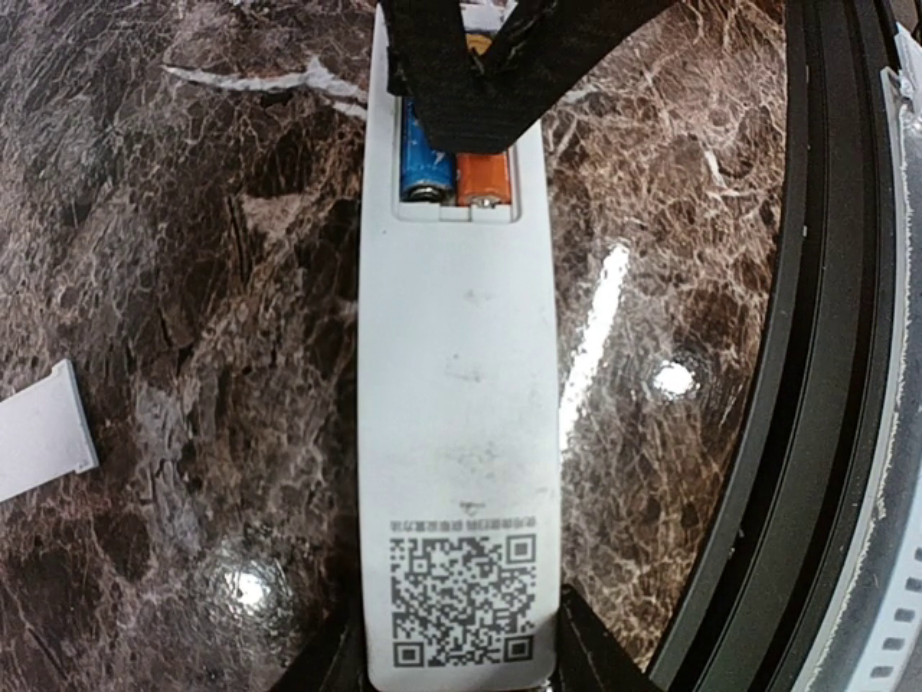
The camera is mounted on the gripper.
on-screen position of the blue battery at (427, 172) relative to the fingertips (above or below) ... above
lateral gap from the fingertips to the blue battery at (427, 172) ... 0.7 centimetres left
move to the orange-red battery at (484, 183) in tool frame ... 0.4 centimetres right, 7.9 centimetres up and 3.1 centimetres forward
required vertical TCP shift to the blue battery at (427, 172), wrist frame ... 8.1 centimetres up
